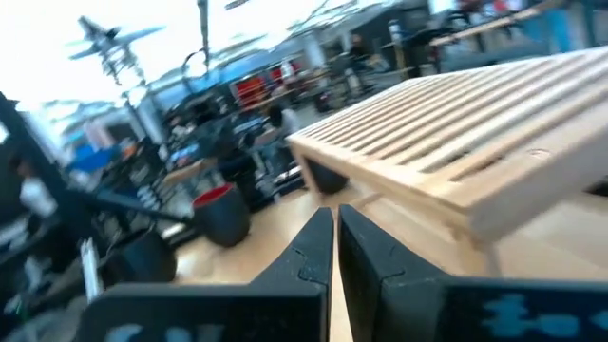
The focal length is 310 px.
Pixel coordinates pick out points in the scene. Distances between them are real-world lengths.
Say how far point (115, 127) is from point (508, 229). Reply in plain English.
The straight-line distance between point (115, 127) and point (508, 229) is 3.897 m.

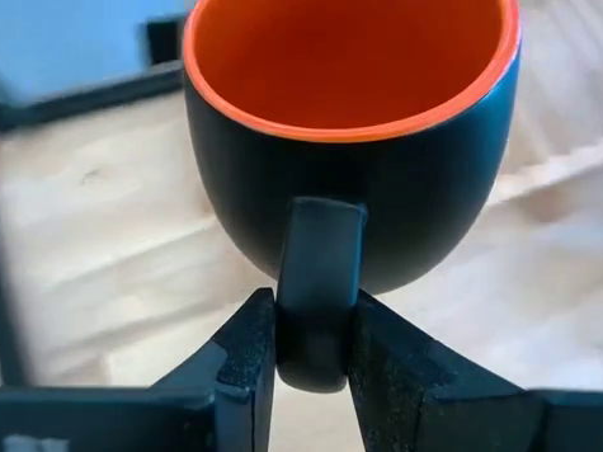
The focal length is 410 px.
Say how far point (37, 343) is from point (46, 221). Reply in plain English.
The straight-line distance between point (37, 343) and point (46, 221) is 0.115 m.

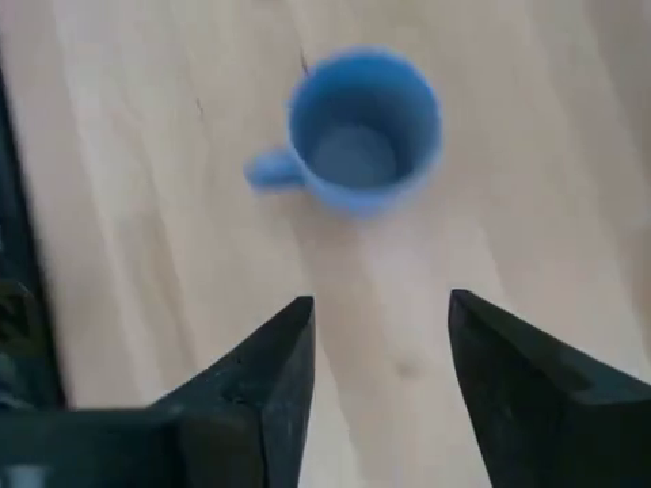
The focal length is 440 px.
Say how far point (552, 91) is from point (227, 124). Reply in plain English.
The straight-line distance between point (552, 91) and point (227, 124) is 0.248 m.

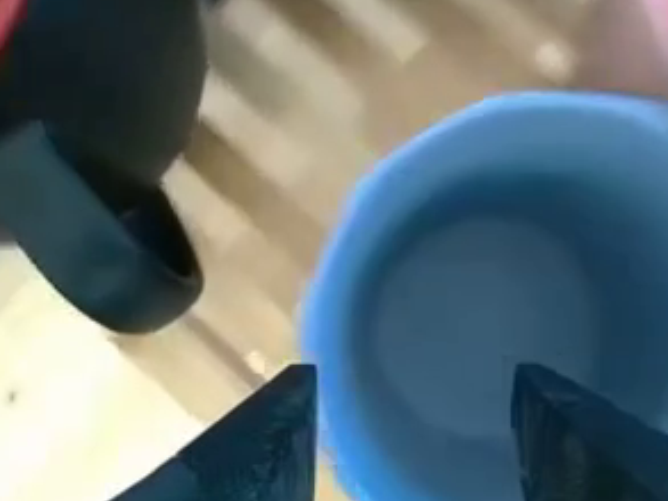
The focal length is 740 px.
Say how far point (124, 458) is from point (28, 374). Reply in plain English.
The straight-line distance between point (124, 458) and point (28, 374) is 0.069 m.

